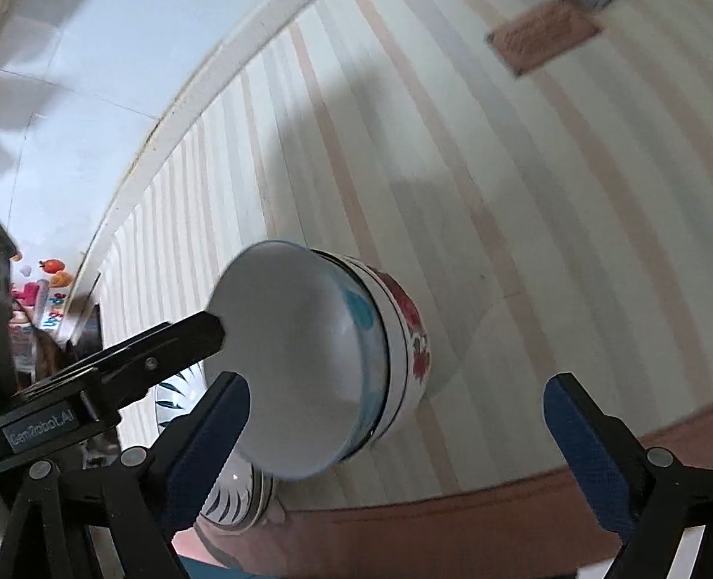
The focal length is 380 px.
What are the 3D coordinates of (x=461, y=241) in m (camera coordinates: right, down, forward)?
(0.063, -0.029, 0.222)

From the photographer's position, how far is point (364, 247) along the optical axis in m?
0.27

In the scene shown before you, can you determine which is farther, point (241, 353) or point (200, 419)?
point (241, 353)

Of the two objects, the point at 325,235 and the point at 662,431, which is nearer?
the point at 662,431

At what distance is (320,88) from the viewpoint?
30.9 centimetres

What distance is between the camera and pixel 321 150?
0.30 meters

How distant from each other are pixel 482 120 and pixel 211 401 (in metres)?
0.22

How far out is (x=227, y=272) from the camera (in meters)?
0.20

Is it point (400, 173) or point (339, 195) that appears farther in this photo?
point (339, 195)

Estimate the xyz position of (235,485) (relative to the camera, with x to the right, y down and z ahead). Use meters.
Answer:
(-0.116, 0.181, 0.307)

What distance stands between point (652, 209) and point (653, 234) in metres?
0.01

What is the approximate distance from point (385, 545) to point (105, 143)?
58.0 cm

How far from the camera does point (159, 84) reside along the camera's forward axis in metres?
0.39

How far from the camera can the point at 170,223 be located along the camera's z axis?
18.28 inches

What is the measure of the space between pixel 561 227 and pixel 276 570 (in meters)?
0.40

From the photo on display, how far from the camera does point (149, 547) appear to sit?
0.04m

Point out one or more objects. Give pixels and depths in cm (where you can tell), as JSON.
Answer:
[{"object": "red-flowered bowl", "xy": [413, 337], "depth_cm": 18.1}, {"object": "small brown card", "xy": [543, 34], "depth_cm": 19.0}, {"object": "smooth white bowl", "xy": [299, 356]}]

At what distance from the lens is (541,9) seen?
189 mm
